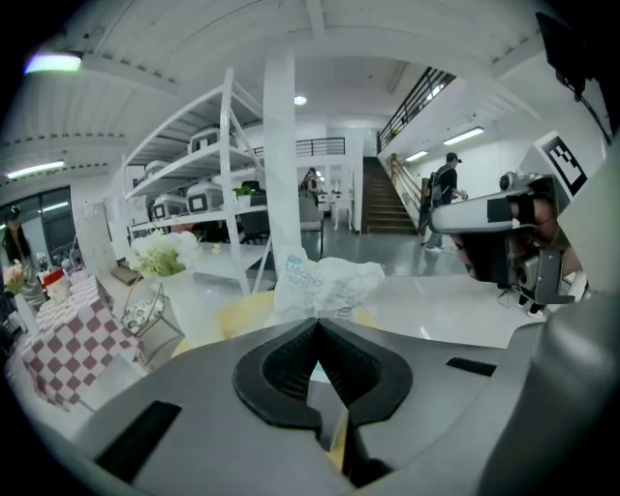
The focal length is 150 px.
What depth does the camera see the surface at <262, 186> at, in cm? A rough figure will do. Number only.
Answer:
234
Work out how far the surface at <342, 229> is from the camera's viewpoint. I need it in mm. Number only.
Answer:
3644
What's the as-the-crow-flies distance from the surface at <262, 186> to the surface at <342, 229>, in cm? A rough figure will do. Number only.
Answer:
215
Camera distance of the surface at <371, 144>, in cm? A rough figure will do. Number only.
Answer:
588
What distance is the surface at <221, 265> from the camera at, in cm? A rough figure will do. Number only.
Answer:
108
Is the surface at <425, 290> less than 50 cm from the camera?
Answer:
No.
